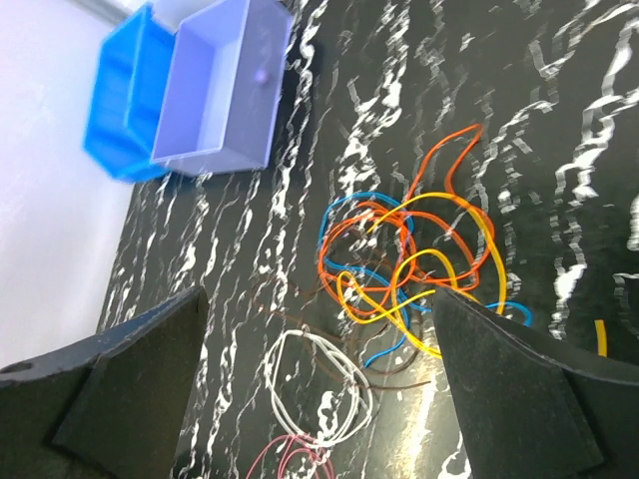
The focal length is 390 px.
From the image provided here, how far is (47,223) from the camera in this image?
69.1 cm

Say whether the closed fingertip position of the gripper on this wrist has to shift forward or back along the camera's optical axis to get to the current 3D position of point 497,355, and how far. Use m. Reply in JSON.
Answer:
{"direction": "back", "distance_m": 0.055}

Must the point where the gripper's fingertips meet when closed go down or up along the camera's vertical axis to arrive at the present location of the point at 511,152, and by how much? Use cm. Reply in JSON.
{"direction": "up", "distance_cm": 9.8}

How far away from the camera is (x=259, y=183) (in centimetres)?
52.1

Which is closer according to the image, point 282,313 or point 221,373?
point 282,313

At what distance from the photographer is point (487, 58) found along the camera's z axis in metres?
0.360

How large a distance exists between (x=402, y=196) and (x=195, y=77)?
41.5 centimetres

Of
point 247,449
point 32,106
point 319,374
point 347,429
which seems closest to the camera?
point 347,429

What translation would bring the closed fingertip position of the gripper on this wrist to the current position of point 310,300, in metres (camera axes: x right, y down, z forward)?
(-0.013, 0.044, 0.284)

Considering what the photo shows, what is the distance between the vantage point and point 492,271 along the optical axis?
32.3cm

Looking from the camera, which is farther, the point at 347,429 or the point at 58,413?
the point at 347,429

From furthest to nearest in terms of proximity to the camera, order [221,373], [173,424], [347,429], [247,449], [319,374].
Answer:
1. [221,373]
2. [247,449]
3. [319,374]
4. [347,429]
5. [173,424]

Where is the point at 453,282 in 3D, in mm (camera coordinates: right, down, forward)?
(113, 34, 340)

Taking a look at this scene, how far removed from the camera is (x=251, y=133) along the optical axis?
49.2 cm

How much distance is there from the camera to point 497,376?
3.71 inches

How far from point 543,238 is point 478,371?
0.241 m

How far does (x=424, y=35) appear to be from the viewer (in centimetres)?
40.6

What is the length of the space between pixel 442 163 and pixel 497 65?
9.9cm

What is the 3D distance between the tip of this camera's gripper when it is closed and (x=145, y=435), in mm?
74

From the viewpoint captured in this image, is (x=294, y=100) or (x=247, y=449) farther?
(x=294, y=100)

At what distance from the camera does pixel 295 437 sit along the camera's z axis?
0.411 m

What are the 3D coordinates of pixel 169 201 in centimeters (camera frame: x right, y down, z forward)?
(-25.7, -7.1, 65.0)

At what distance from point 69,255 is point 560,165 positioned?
0.791 metres

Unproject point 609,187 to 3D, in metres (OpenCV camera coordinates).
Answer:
(0.211, -0.042, 0.285)

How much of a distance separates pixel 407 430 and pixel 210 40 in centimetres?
61.6

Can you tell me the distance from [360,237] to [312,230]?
0.067 meters

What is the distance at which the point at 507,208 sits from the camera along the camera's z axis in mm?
325
